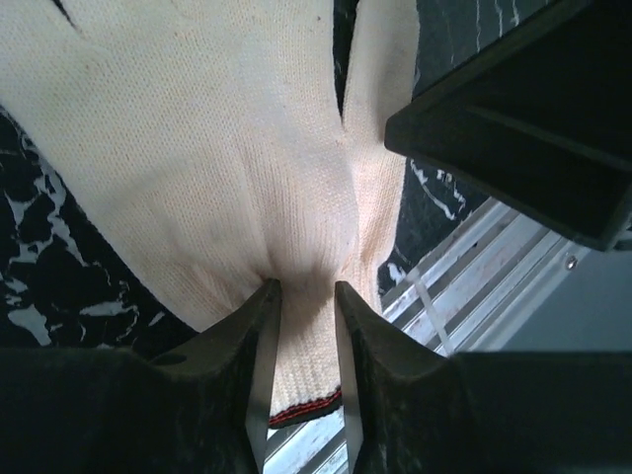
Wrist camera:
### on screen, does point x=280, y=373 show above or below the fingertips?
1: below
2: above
1

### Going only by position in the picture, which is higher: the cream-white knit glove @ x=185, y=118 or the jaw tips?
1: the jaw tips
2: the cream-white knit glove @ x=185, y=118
2

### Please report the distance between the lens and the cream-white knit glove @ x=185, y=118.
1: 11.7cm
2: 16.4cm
1

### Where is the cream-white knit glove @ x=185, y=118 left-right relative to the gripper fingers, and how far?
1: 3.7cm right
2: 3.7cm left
2

